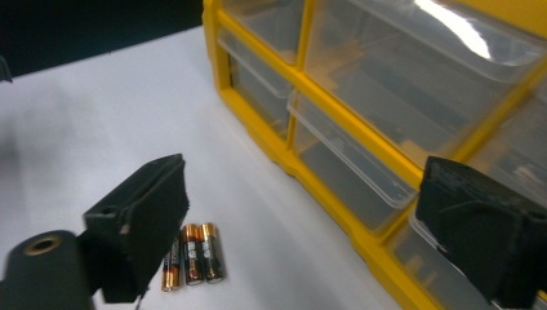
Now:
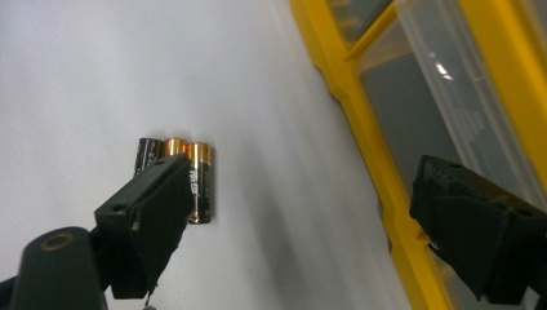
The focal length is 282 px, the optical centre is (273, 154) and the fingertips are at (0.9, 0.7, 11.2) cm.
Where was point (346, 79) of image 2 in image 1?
[292, 160]
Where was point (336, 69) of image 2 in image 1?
[283, 156]
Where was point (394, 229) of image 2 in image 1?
[357, 243]
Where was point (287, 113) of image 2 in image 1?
[262, 193]
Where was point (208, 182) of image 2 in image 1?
[216, 248]
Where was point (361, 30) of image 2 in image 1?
[286, 129]
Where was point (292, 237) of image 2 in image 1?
[289, 277]
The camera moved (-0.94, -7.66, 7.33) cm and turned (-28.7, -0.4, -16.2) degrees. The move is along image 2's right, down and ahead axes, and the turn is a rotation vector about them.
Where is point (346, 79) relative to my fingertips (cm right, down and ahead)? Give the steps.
In image 1: (292, 160)
Lens distortion: small
Corrected for the turn = (292, 160) rotated by (28.7, 0.4, 16.2) degrees = (316, 16)
Parallax in y = 16 - 79 = -63 px
Pixels from centre = 16 - 154 = -138 px
Depth = (focal length * move down - pixels from centre * move ahead) / parallax = (282 * (-7.66) - (-138) * 7.33) / (-63) = (-2160.12 - (-1011.54)) / (-63) = -1148.58 / (-63) = 18.2 cm
Right of the camera = (x - centre x) * depth / focal length = (346 - 273) * 18.2 / 282 = 4.7 cm
Down from the camera = (y - centre y) * depth / focal length = (79 - 154) * 18.2 / 282 = -4.8 cm
Offset = (right, down, depth) - fingertips = (4.7, -4.8, 18.2) - (0.9, 0.7, 11.2) = (3.8, -5.5, 7.0) cm
Would the fingertips close on that exact spot? no
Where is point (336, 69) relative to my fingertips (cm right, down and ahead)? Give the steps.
In image 1: (283, 156)
Lens distortion: small
Corrected for the turn = (283, 156) rotated by (28.7, 0.4, 16.2) degrees = (307, 8)
Parallax in y = 8 - 69 = -61 px
Pixels from centre = 8 - 154 = -146 px
Depth = (focal length * move down - pixels from centre * move ahead) / parallax = (282 * (-7.66) - (-146) * 7.33) / (-61) = (-2160.12 - (-1070.18)) / (-61) = -1089.94 / (-61) = 17.9 cm
Right of the camera = (x - centre x) * depth / focal length = (336 - 273) * 17.9 / 282 = 4.0 cm
Down from the camera = (y - centre y) * depth / focal length = (69 - 154) * 17.9 / 282 = -5.4 cm
Offset = (right, down, depth) - fingertips = (4.0, -5.4, 17.9) - (0.9, 0.7, 11.2) = (3.1, -6.1, 6.7) cm
Would the fingertips close on that exact spot? no
